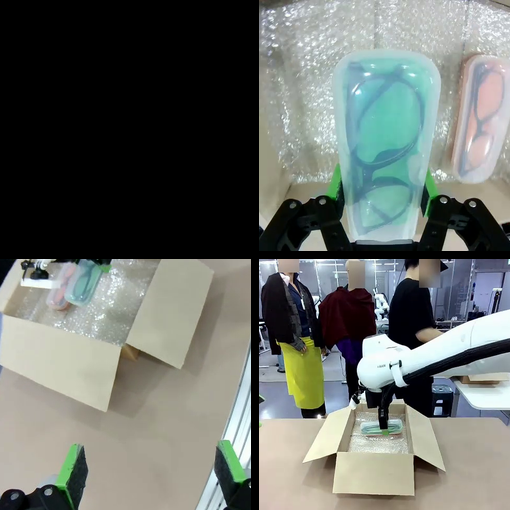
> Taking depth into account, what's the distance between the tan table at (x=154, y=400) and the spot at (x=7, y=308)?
443 mm.
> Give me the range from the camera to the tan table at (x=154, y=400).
480 mm.
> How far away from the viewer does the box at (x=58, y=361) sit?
470 mm.
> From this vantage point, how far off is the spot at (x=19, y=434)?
559 mm.
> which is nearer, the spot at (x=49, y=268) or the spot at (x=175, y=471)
The spot at (x=175, y=471).
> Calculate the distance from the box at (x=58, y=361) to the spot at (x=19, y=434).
243 mm.
